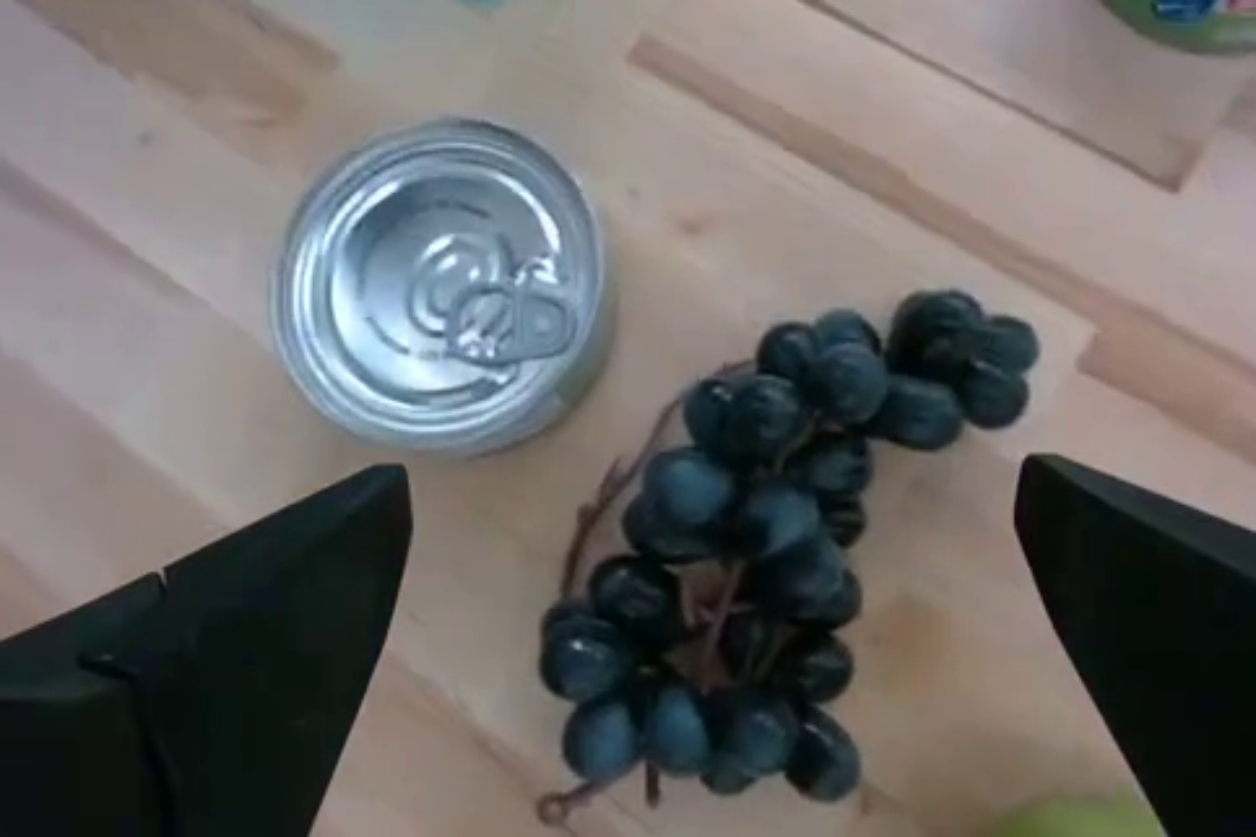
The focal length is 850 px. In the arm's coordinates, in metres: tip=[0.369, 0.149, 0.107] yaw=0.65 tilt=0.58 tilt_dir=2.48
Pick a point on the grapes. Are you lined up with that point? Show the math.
Grapes: at (776, 539)
Where the gripper would land: (756, 518)
Error right in the picture ≈ 0.003 m
Error up in the picture ≈ -0.004 m
Picture right, in the arm's axes = (cos(yaw), sin(yaw)) = (cos(0.65), sin(0.65)) = (0.796, 0.605)
Picture up, in the arm's axes = (-sin(yaw), cos(yaw)) = (-0.605, 0.796)
Move = error right · picture right + error up · picture up = 0.003 · (0.796, 0.605) + (-0.004) · (-0.605, 0.796) = (0.005, -0.001) m
Goal = tip + move = (0.369, 0.149) + (0.005, -0.001) = (0.374, 0.148) m
Distance to move = √(0.005² + (-0.001)²) = 0.005 m
Lined up (within 0.02 m)? 0.005 < 0.02, so yes
